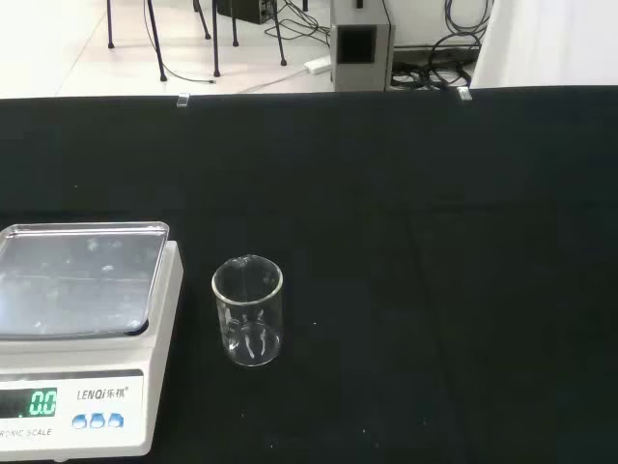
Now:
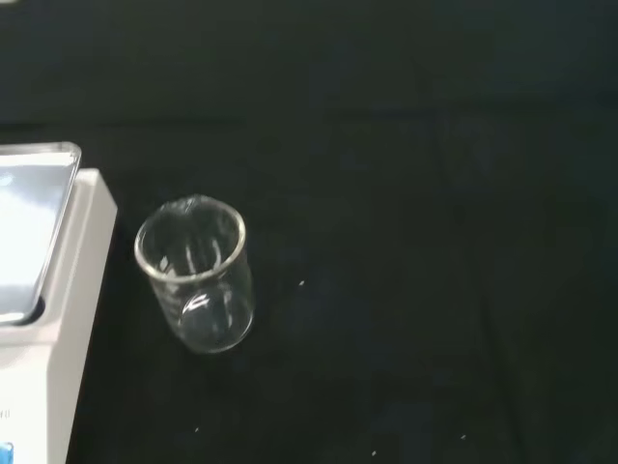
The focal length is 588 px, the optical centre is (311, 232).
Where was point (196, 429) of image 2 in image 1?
[242, 414]
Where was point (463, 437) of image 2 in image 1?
[424, 423]
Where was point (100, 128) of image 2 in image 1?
[168, 216]
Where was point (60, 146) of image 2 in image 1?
[154, 224]
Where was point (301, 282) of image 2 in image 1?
[314, 323]
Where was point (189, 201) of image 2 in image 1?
[245, 258]
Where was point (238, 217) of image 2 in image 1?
[277, 268]
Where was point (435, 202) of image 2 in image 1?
[409, 274]
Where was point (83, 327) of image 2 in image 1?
[165, 344]
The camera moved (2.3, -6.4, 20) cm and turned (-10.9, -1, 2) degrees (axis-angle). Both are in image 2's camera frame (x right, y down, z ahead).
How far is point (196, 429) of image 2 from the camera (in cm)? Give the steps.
Match in image 1: (242, 414)
Lens distortion: small
Corrected for the turn = (242, 414) rotated by (10.9, 1, -2) degrees = (259, 299)
Shift in y = 299 - 429 = -130 px
Pixels from centre = 299 - 232 = 67 px
Depth = (focal length · move down - pixels from centre · move ahead) / shift = (588 · (-6.4) - 67 · 20) / (-130) = (-3763.2 - 1340) / (-130) = -5103.2 / (-130) = 39.3 cm
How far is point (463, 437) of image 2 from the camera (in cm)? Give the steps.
Match in image 1: (424, 423)
Lens distortion: small
Corrected for the turn = (424, 423) rotated by (10.9, 1, -2) degrees = (434, 302)
Shift in y = 302 - 437 = -135 px
Pixels from centre = 302 - 232 = 70 px
Depth = (focal length · move down - pixels from centre · move ahead) / shift = (588 · (-6.4) - 70 · 20) / (-135) = (-3763.2 - 1400) / (-135) = -5163.2 / (-135) = 38.2 cm
